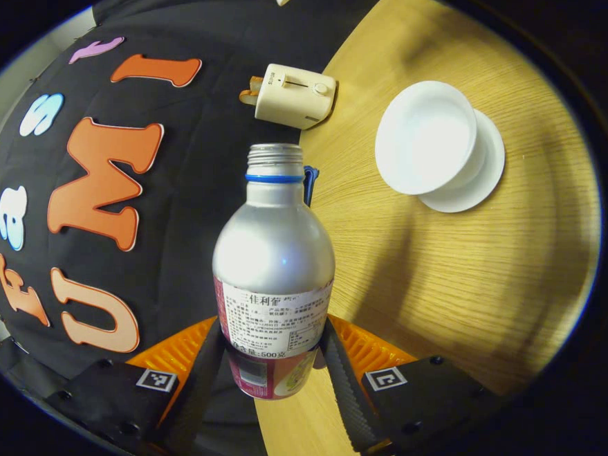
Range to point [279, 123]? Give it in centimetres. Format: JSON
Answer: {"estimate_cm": 52}
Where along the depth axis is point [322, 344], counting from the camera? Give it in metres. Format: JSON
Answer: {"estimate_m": 0.12}
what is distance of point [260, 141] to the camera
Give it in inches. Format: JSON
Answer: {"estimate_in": 22}
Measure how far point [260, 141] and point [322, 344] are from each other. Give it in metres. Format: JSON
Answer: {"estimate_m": 0.57}
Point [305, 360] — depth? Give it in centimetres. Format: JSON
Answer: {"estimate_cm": 11}
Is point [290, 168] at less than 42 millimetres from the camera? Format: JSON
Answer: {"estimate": false}
